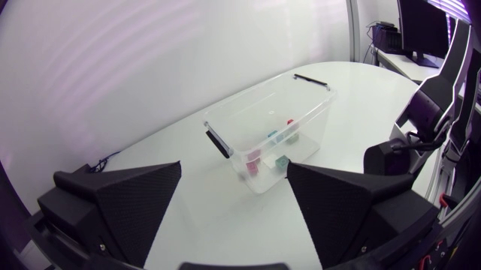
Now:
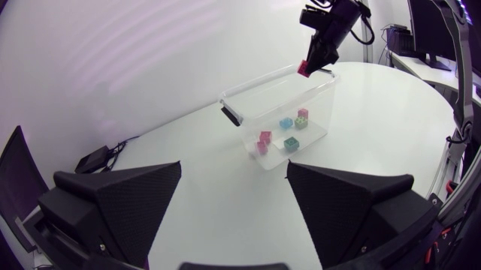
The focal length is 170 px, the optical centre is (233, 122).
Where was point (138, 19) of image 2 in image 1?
[112, 26]
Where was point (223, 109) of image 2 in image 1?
[208, 133]
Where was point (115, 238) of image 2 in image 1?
on the gripper
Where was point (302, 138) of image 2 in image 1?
[294, 155]
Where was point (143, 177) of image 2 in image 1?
on the gripper
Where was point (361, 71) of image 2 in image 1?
[347, 72]
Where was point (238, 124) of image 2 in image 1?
[227, 155]
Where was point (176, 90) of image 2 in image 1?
[155, 101]
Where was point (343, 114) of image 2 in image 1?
[334, 124]
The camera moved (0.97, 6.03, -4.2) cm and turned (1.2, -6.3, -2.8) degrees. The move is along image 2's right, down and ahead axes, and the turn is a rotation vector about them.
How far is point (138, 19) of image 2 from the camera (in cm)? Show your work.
Same point in image 1: (112, 26)
Lens distortion: too large to triangulate
Estimated depth ≈ 57.3 cm
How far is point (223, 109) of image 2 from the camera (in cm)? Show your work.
Same point in image 1: (208, 133)
Lens distortion: small
Without the rotation = (208, 133) rotated by (-1.2, 6.3, 2.8) degrees = (226, 136)
Parallax in y = 136 − 109 = 27 px
Pixels from centre = 136 − 122 = 14 px
Depth = (focal length × move down − pixels from centre × move ahead) ÷ parallax = (170 × 6.03 − 14 × (-4.2)) ÷ 27 = (1025.1 − (-58.8)) ÷ 27 = 1083.9 ÷ 27 = 40.1 cm
